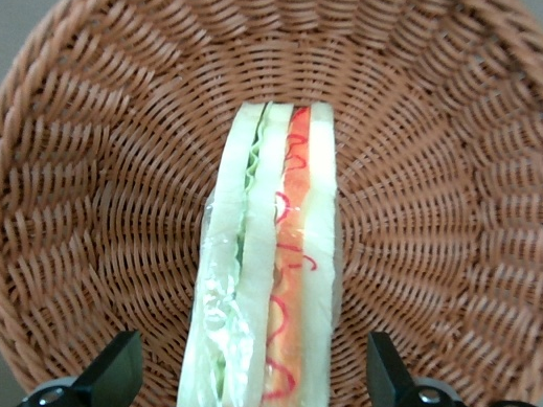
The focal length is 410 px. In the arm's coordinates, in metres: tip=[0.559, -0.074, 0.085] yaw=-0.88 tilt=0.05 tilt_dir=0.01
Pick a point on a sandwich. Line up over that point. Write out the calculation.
Sandwich: at (269, 289)
Where the gripper would land: (257, 340)
Error right in the picture ≈ 0.005 m
Error up in the picture ≈ 0.028 m
Picture right, in the arm's axes = (cos(yaw), sin(yaw)) = (cos(-0.88), sin(-0.88)) = (0.637, -0.771)
Picture up, in the arm's axes = (-sin(yaw), cos(yaw)) = (0.771, 0.637)
Move = error right × picture right + error up × picture up = 0.005 × (0.637, -0.771) + 0.028 × (0.771, 0.637) = (0.025, 0.014) m
New position = tip + move = (0.559, -0.074) + (0.025, 0.014) = (0.584, -0.060) m
Length of the move = √(0.025² + 0.014²) = 0.029 m
Already lined up (within 0.02 m)? 0.029 ≥ 0.02, so no
